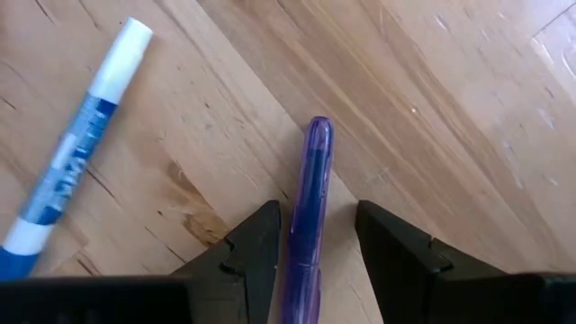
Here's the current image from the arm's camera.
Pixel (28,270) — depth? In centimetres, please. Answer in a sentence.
Looking through the camera, pixel (28,270) is about 9.0 centimetres away.
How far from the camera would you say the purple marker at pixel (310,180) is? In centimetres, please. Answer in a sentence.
The purple marker at pixel (310,180) has a depth from the camera of 9.2 centimetres.
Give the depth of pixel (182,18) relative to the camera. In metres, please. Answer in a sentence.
Pixel (182,18) appears at a camera distance of 0.094 metres.
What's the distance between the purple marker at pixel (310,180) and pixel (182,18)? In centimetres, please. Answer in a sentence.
The real-world distance between the purple marker at pixel (310,180) and pixel (182,18) is approximately 6.7 centimetres.
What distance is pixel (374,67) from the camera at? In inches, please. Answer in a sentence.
Seen from the camera, pixel (374,67) lies at a depth of 3.8 inches.
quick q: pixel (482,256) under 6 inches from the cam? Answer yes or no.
Yes
